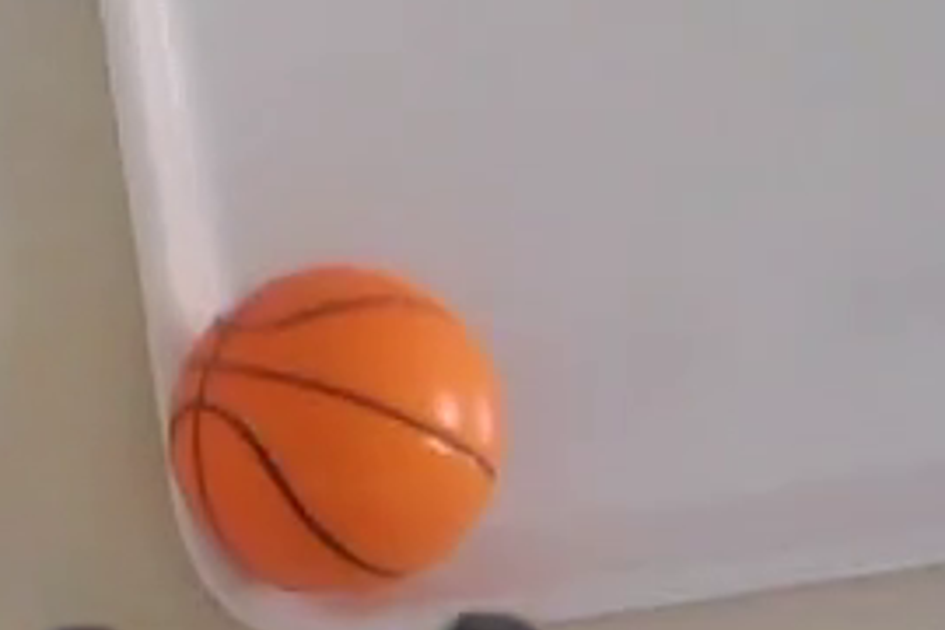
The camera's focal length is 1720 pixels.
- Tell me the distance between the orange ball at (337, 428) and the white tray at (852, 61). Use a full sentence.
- The distance separating the orange ball and the white tray is roughly 163 millimetres.
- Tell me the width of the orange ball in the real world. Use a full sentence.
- A grasp on the orange ball requires a jaw opening of about 56 millimetres.
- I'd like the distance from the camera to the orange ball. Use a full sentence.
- The estimated depth of the orange ball from the camera is 281 millimetres.
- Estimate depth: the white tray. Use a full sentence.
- In this image, the depth of the white tray is roughly 370 millimetres.
